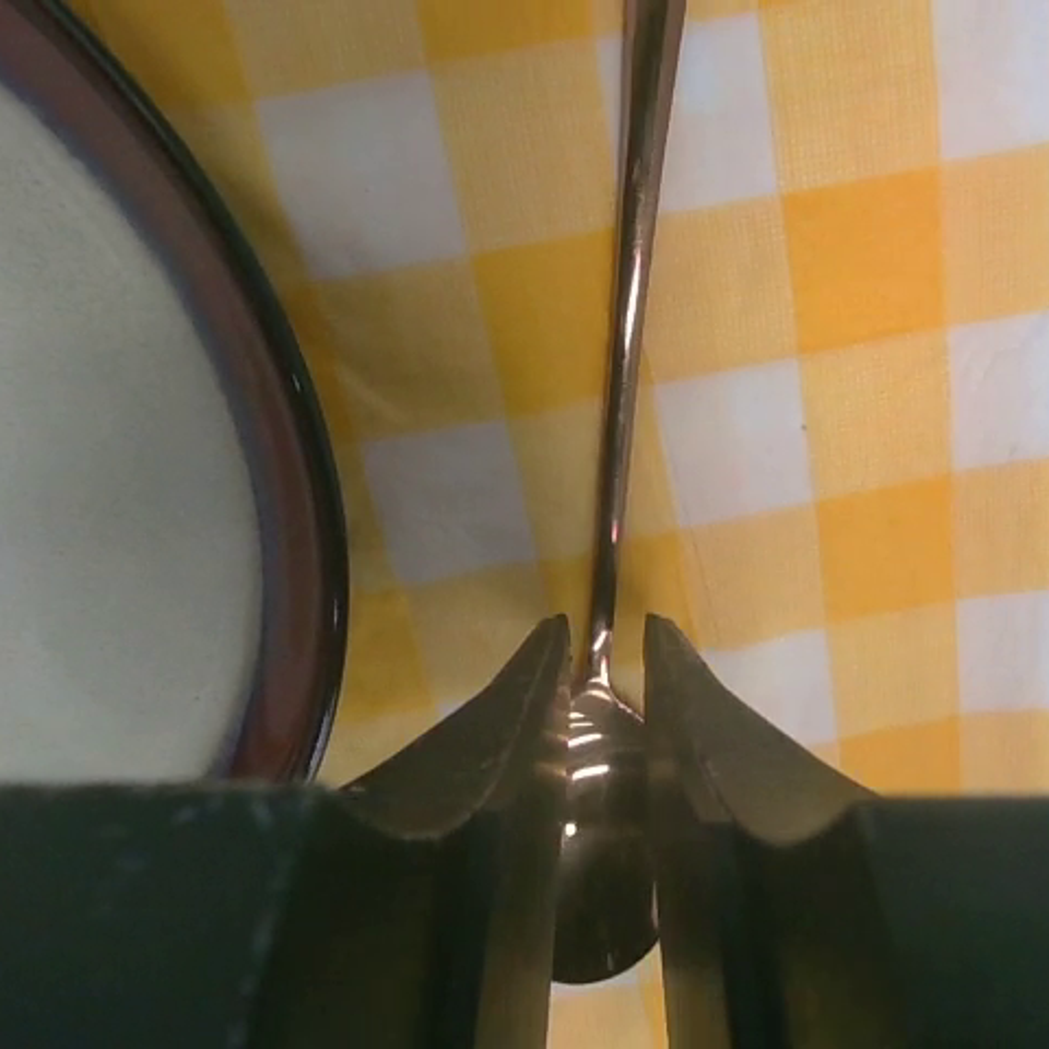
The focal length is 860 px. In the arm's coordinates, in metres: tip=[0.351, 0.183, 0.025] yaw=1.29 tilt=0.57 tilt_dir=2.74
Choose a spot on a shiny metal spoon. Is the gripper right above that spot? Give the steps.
Shiny metal spoon: pixel (606, 929)
Going straight down, the gripper lands at: (602, 621)
Error right in the picture ≈ 0.000 m
Error up in the picture ≈ -0.057 m
Picture right, in the arm's axes = (cos(yaw), sin(yaw)) = (cos(1.29), sin(1.29)) = (0.277, 0.961)
Picture up, in the arm's axes = (-sin(yaw), cos(yaw)) = (-0.961, 0.277)
Move = error right × picture right + error up × picture up = 0.000 × (0.277, 0.961) + (-0.057) × (-0.961, 0.277) = (0.055, -0.016) m
Goal = tip + move = (0.351, 0.183) + (0.055, -0.016) = (0.406, 0.167) m
Length of the move = √(0.055² + (-0.016)²) = 0.057 m
Lined up (within 0.02 m)? 0.057 ≥ 0.02, so no
